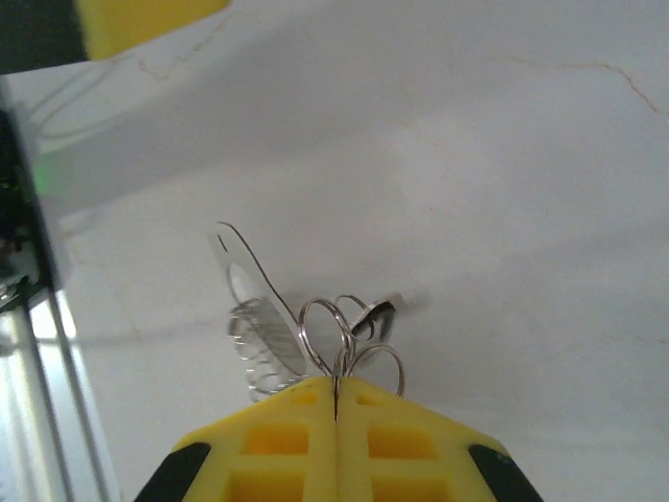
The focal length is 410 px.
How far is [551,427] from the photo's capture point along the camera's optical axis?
21.2 centimetres

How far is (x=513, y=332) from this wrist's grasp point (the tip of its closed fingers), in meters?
0.166

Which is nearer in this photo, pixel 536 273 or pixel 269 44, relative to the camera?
pixel 536 273

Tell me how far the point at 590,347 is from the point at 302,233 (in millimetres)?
179

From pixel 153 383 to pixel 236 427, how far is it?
0.258m

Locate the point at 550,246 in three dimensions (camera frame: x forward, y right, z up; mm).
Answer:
(229, 122, 3)

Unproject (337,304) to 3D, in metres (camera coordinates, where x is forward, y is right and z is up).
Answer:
(0.260, 0.003, -0.034)

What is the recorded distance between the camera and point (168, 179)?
322 millimetres

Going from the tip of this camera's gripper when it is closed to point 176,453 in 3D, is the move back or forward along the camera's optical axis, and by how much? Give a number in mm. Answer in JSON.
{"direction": "back", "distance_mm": 33}

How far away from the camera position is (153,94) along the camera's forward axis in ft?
1.130

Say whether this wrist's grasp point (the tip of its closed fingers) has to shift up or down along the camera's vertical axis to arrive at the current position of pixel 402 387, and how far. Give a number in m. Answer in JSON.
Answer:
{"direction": "down", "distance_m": 0.045}

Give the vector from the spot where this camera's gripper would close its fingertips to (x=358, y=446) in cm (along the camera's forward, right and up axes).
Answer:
(-3.0, 0.3, 0.3)

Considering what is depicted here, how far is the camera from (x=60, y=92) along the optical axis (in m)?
0.383

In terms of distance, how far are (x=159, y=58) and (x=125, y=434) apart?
0.993 ft

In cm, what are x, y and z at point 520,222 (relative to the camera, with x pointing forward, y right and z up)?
(23.6, 10.8, 1.7)

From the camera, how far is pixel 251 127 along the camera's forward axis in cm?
30.7

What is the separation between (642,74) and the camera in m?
0.231

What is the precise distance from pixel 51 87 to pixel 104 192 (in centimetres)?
14.0

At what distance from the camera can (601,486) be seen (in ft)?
0.660

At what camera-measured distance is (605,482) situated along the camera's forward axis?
0.201m

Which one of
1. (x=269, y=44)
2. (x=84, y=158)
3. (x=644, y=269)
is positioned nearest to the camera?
(x=644, y=269)

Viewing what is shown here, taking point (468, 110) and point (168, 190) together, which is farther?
point (168, 190)

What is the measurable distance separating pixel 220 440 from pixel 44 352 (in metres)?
0.344

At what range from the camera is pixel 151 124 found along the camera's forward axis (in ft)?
1.111

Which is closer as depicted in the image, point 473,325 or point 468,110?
point 473,325

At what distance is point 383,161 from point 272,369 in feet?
0.503

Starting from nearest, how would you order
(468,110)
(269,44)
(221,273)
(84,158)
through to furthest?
(468,110) → (221,273) → (269,44) → (84,158)
